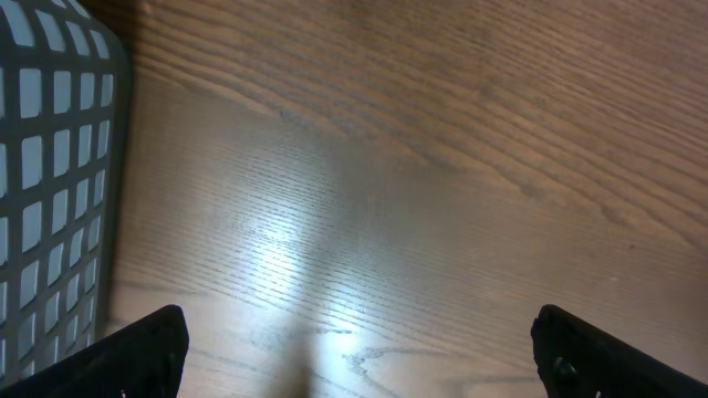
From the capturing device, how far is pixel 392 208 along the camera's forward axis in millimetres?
324

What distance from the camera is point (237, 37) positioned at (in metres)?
0.28

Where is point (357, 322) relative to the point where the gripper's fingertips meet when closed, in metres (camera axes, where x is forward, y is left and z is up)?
(0.263, -0.002, -0.089)

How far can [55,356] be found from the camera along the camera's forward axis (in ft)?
0.83

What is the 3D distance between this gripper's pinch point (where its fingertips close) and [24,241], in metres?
0.20

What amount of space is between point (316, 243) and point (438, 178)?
125mm

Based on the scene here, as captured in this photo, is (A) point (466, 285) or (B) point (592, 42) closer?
(B) point (592, 42)

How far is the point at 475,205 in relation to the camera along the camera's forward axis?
0.33 meters

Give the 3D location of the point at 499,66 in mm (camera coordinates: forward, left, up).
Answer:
(291, -116, 108)

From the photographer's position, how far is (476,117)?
30.2cm

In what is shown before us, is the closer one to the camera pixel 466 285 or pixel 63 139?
pixel 63 139

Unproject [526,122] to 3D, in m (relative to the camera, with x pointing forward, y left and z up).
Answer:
(0.305, -0.144, 0.066)

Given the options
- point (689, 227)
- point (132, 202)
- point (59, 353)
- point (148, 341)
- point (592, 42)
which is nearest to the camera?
point (148, 341)

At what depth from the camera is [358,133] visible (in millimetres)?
304

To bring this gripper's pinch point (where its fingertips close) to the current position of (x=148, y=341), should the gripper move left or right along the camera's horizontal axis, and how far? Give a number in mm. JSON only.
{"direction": "left", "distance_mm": 47}

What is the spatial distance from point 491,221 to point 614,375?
277 mm

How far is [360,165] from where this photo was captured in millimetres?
312

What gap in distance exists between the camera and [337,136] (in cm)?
30.4

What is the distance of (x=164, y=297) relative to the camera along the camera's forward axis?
13.56 inches

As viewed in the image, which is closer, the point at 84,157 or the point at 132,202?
the point at 84,157

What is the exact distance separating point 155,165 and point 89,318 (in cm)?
14.0

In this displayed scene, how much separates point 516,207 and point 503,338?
0.471ft

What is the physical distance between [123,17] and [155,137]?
0.09m

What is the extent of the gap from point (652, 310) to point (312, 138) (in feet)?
1.25

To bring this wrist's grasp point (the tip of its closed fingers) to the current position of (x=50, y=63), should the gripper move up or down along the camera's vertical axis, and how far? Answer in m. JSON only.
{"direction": "up", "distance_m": 0.103}

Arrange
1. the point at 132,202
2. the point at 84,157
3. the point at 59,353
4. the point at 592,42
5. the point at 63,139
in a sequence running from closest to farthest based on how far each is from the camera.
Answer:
the point at 63,139, the point at 84,157, the point at 59,353, the point at 592,42, the point at 132,202

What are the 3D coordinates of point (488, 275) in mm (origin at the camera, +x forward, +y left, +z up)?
(347, -127, -74)
